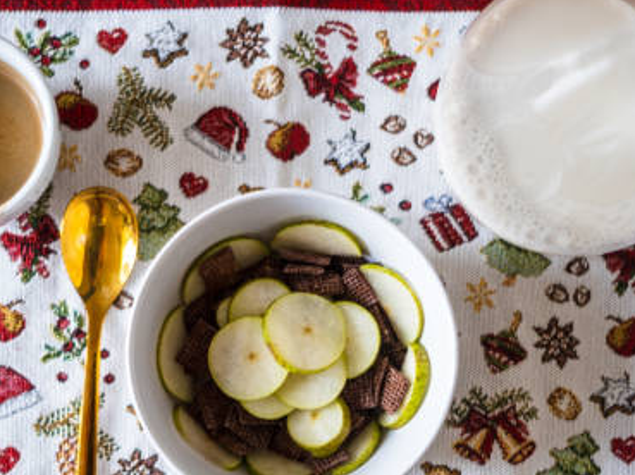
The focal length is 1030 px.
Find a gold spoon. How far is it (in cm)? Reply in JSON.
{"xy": [97, 284], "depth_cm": 51.9}
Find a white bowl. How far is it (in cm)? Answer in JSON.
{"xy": [264, 224], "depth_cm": 48.7}
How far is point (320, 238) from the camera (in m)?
0.49
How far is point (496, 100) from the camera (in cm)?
47.3
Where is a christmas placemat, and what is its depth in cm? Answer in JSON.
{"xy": [186, 129], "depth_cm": 53.7}
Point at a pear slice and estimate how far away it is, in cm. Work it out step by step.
Location: (169, 360)
Endpoints: (169, 312), (181, 401)
Size in pixels = sqrt((181 - 169)^2 + (401 - 312)^2) = 90 px
Physical size: about 4.2 cm
Depth = focal length * physical size / size in pixels = 1030 * 4.2 / 90 = 48.1 cm
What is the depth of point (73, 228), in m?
0.52
